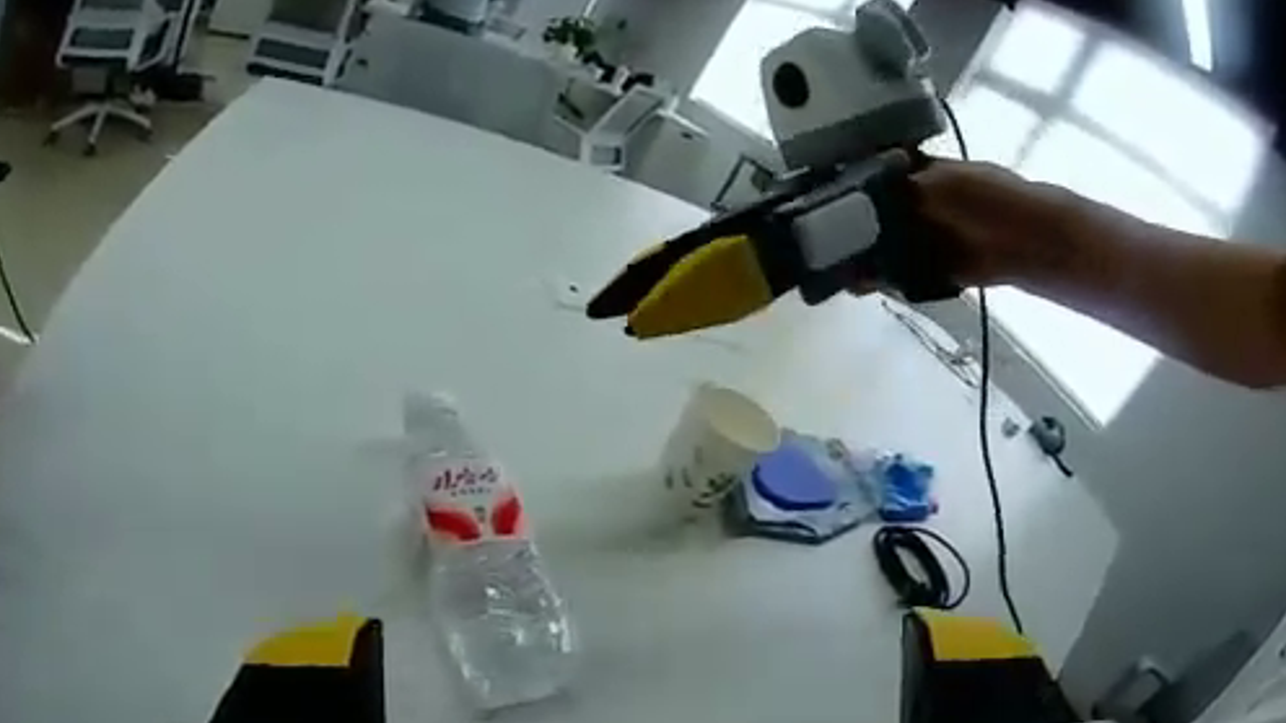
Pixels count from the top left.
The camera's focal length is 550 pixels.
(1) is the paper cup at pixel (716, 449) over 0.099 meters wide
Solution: no
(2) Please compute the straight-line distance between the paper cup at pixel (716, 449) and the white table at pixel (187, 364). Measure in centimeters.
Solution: Close to 35.0 centimeters.
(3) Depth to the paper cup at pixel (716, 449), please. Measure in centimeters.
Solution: It's roughly 34.9 centimeters from the lens.
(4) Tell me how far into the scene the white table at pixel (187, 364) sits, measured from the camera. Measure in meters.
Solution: That's 0.254 meters.
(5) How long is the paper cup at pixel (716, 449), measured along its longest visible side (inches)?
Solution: It's about 3.5 inches long.
